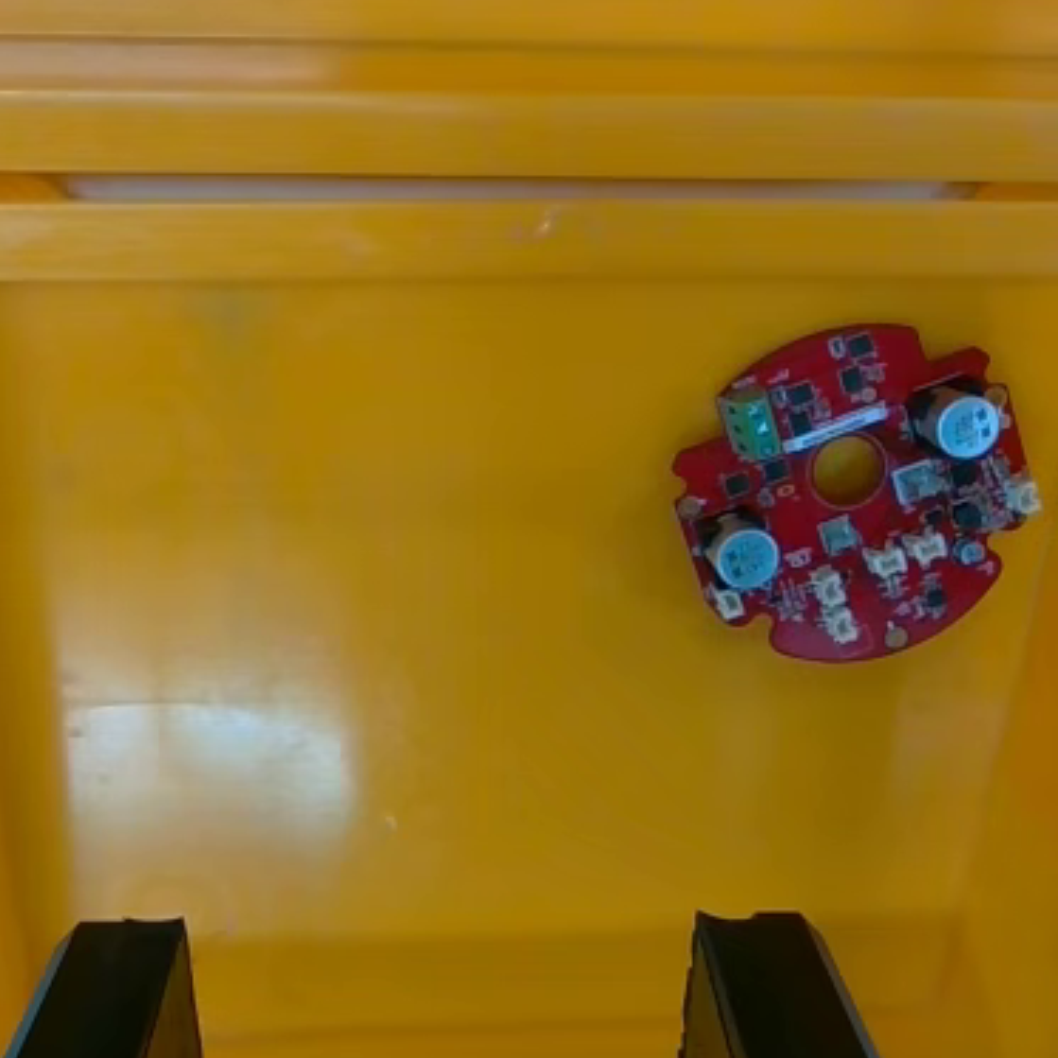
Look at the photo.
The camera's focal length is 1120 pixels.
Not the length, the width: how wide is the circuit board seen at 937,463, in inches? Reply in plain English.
About 3.6 inches across.
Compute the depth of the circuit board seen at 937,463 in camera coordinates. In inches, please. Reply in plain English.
Roughly 11.5 inches.
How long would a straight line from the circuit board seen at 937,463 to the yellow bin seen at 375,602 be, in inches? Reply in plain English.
Around 6.1 inches.
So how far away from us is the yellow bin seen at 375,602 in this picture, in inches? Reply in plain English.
Roughly 12.1 inches.
